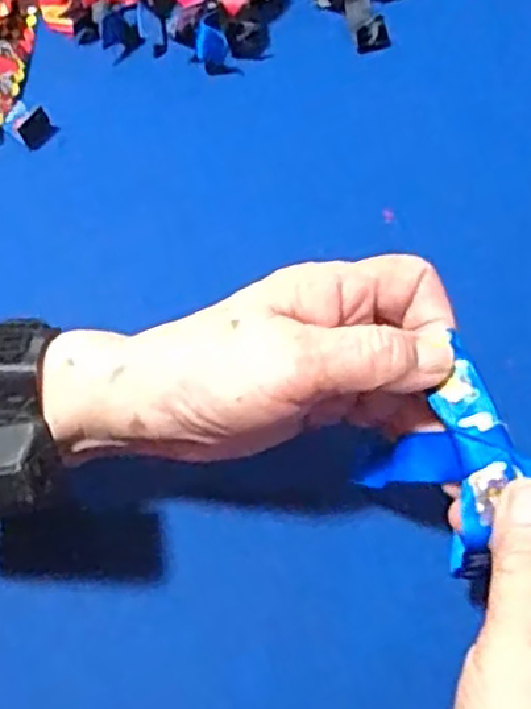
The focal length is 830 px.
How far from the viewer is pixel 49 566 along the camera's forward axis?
375 millimetres

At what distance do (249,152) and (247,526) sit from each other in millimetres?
224

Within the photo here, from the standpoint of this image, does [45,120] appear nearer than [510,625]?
No

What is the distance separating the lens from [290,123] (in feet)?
1.631

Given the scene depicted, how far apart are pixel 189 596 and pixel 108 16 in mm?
334

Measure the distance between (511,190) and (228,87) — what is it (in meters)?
0.178

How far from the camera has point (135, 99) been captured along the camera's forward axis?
490mm

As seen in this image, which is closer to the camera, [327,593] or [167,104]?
[327,593]

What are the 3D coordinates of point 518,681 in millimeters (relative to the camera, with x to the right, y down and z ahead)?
(75, 98, 252)

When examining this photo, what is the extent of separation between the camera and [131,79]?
1.615 feet

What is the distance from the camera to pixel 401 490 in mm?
394

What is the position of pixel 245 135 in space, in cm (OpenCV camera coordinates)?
(-1.2, -13.0, 49.6)

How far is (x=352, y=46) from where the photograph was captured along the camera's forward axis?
509 mm

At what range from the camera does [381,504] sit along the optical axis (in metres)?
0.395

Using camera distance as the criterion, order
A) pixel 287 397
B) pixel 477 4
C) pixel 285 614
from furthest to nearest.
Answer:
1. pixel 477 4
2. pixel 285 614
3. pixel 287 397

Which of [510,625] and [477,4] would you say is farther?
[477,4]

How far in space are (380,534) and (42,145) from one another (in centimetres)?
28.0

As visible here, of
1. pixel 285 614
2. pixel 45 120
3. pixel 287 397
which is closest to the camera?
pixel 287 397

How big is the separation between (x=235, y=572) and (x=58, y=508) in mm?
87

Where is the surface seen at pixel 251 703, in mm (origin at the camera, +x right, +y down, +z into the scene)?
(-7, 151, 361)

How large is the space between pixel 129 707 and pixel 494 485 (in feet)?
0.603

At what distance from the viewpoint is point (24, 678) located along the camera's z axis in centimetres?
35.8

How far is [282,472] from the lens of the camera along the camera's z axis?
1.308ft
